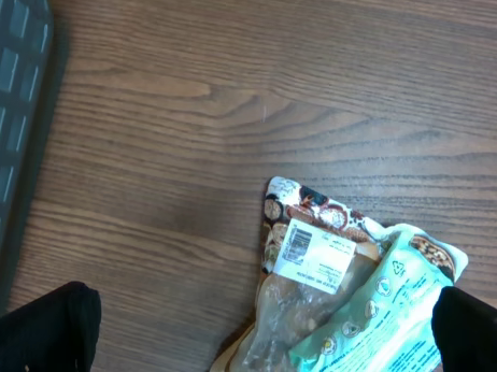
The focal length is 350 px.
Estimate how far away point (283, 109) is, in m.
0.28
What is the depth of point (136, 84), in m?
0.29
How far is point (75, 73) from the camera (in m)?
0.29
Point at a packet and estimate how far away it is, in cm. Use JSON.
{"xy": [326, 312], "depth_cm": 23.5}
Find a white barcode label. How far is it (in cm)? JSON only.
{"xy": [316, 253], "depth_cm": 24.0}
